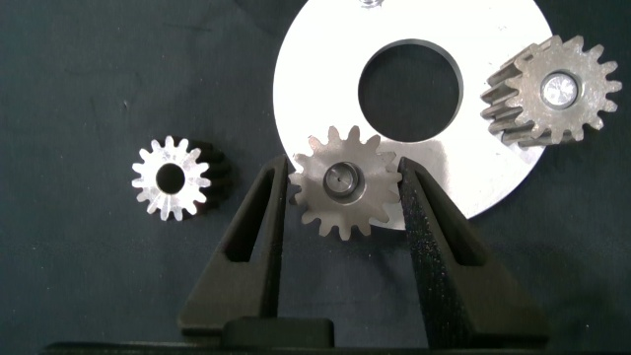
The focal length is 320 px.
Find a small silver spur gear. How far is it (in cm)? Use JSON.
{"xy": [170, 181], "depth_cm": 16.0}
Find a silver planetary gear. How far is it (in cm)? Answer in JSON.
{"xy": [345, 180], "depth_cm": 12.3}
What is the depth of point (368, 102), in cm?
16.6
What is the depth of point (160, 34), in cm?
17.9
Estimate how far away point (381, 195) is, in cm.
11.4
